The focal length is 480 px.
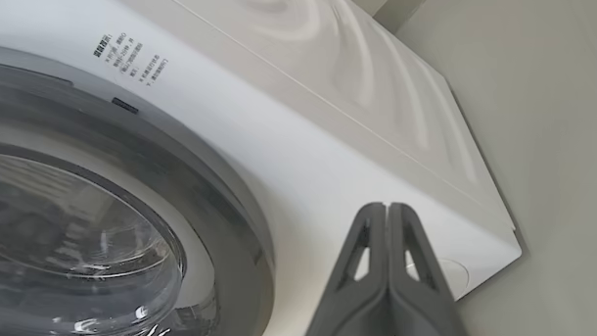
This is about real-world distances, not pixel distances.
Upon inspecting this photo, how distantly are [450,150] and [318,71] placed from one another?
0.660ft

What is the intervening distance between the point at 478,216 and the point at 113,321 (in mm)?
427

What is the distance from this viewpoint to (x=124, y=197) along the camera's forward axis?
15.87 inches

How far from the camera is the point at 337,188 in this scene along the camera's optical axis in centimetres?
43.8

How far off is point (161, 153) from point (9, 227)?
228 millimetres

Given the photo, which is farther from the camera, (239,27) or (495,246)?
(495,246)

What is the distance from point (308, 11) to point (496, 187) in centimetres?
32.5

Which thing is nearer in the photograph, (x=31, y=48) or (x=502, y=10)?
(x=31, y=48)

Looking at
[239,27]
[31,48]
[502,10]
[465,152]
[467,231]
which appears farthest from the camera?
[502,10]

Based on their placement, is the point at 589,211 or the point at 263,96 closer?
the point at 263,96

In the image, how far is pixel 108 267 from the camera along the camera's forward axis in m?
0.550

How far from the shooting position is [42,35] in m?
0.351

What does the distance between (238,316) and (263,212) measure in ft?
0.357

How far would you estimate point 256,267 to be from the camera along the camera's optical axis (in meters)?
0.440

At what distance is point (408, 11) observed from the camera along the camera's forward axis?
102.4 cm

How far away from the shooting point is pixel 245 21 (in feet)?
1.403

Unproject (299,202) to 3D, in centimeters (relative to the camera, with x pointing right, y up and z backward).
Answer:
(0.3, -3.1, -45.0)

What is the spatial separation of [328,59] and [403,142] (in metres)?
0.116

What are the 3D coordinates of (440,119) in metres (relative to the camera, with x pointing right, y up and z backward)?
(0.188, 0.064, -0.611)

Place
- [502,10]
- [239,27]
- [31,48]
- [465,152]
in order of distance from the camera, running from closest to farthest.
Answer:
[31,48]
[239,27]
[465,152]
[502,10]

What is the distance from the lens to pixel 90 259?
1.768 ft

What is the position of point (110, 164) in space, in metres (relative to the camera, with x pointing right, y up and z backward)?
(-0.134, 0.004, -0.369)

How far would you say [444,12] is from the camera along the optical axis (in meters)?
0.928
